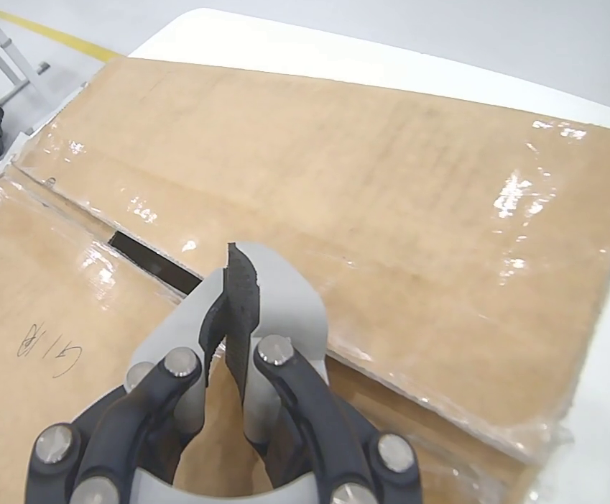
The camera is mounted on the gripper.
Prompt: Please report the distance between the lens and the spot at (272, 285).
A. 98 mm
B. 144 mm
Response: A.

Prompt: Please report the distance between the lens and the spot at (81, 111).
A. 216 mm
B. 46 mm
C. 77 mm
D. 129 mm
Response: A.

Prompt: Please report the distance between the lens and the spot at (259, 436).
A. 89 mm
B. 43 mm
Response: A.

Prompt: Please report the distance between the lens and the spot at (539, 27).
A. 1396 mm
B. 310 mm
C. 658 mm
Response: A.

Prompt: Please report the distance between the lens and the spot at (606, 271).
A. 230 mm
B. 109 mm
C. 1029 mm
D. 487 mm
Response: B.

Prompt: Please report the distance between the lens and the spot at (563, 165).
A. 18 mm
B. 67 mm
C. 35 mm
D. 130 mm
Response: D.

